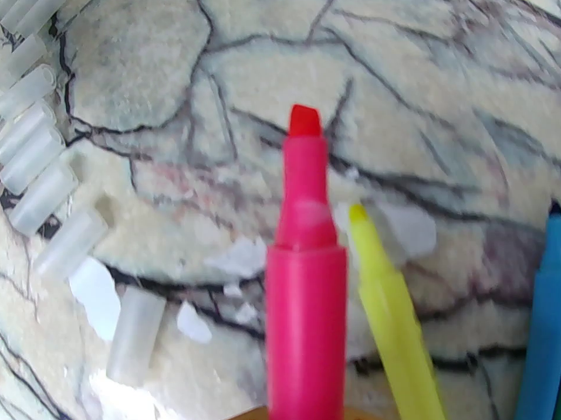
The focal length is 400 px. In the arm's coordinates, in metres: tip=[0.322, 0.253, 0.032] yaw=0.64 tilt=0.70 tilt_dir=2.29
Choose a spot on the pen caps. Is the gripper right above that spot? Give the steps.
Pen caps: at (30, 170)
Where the gripper would land: (315, 393)
Gap right in the image ~ -0.130 m
Gap up in the image ~ 0.073 m
Image right, in the arm's axes = (cos(yaw), sin(yaw)) = (cos(0.64), sin(0.64)) = (0.802, 0.597)
Image up, in the arm's axes = (-sin(yaw), cos(yaw)) = (-0.597, 0.802)
Move = gap right * image right + gap up * image up = -0.130 * (0.802, 0.597) + 0.073 * (-0.597, 0.802) = (-0.148, -0.019) m
Goal = tip + move = (0.322, 0.253) + (-0.148, -0.019) = (0.174, 0.234) m
Distance to move = sqrt((-0.148)**2 + (-0.019)**2) = 0.149 m
Lined up (within 0.02 m)? 0.149 >= 0.02, so no
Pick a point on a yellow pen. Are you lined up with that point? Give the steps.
Yellow pen: at (390, 315)
Where the gripper would land: (315, 393)
Gap right in the image ~ 0.022 m
Gap up in the image ~ 0.019 m
Image right, in the arm's axes = (cos(yaw), sin(yaw)) = (cos(0.64), sin(0.64)) = (0.802, 0.597)
Image up, in the arm's axes = (-sin(yaw), cos(yaw)) = (-0.597, 0.802)
Move = gap right * image right + gap up * image up = 0.022 * (0.802, 0.597) + 0.019 * (-0.597, 0.802) = (0.006, 0.028) m
Goal = tip + move = (0.322, 0.253) + (0.006, 0.028) = (0.328, 0.281) m
Distance to move = sqrt(0.006**2 + 0.028**2) = 0.029 m
Lined up (within 0.02 m)? 0.029 >= 0.02, so no
